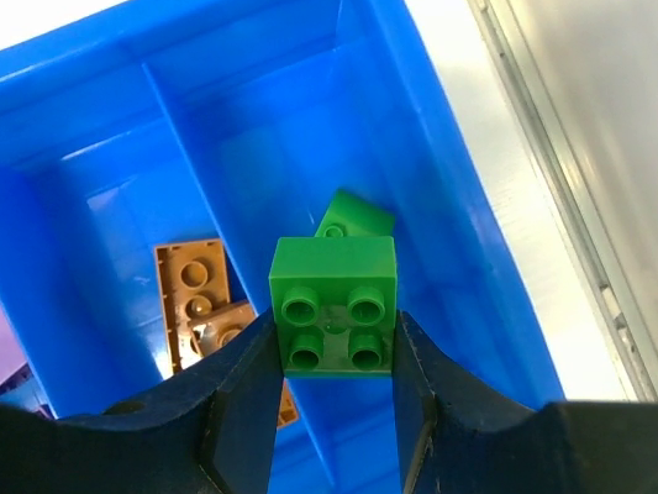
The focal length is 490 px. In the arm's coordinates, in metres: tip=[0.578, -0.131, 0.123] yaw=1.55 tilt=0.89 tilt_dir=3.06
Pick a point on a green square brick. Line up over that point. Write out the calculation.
Green square brick: at (333, 287)
Where the gripper would land: (337, 321)
Error right in the image ≈ -0.001 m
Error up in the image ≈ 0.011 m
Image right, in the arm's axes = (cos(yaw), sin(yaw)) = (cos(1.55), sin(1.55)) = (0.021, 1.000)
Image up, in the arm's axes = (-sin(yaw), cos(yaw)) = (-1.000, 0.021)
Move = error right × image right + error up × image up = -0.001 × (0.021, 1.000) + 0.011 × (-1.000, 0.021) = (-0.011, -0.001) m
Target = tip + move = (0.578, -0.131) + (-0.011, -0.001) = (0.567, -0.132) m
Distance to move = √((-0.011)² + (-0.001)²) = 0.011 m
Lined up to begin with (within 0.02 m)? 0.011 < 0.02, so yes
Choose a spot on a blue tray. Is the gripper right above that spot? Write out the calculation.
Blue tray: at (210, 108)
Where the gripper would land: (337, 321)
Error right in the image ≈ -0.059 m
Error up in the image ≈ 0.094 m
Image right, in the arm's axes = (cos(yaw), sin(yaw)) = (cos(1.55), sin(1.55)) = (0.021, 1.000)
Image up, in the arm's axes = (-sin(yaw), cos(yaw)) = (-1.000, 0.021)
Move = error right × image right + error up × image up = -0.059 × (0.021, 1.000) + 0.094 × (-1.000, 0.021) = (-0.095, -0.057) m
Target = tip + move = (0.578, -0.131) + (-0.095, -0.057) = (0.483, -0.188) m
Distance to move = √((-0.095)² + (-0.057)²) = 0.111 m
Lined up (within 0.02 m)? 0.111 ≥ 0.02, so no
